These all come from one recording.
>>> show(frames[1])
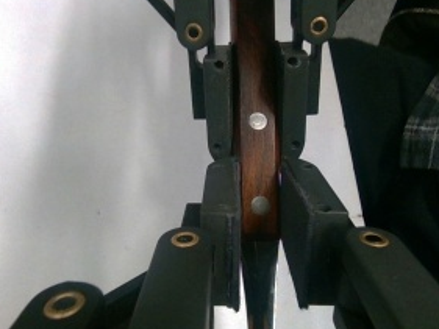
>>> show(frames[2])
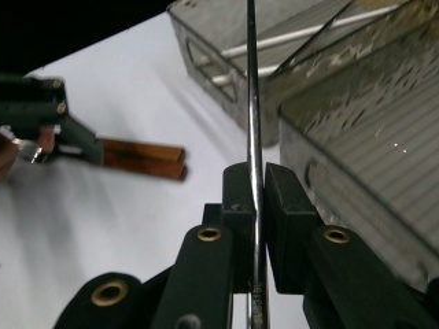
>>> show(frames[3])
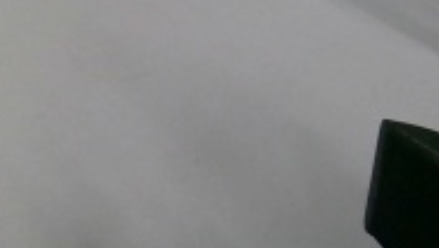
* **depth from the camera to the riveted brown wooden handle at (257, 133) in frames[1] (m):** 0.092
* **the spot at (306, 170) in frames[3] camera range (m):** 0.154
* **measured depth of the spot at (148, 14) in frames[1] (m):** 0.206
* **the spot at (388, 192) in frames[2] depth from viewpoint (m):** 0.221
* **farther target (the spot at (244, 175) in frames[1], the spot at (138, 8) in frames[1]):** spot at (138, 8) in frames[1]
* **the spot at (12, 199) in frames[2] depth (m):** 0.282
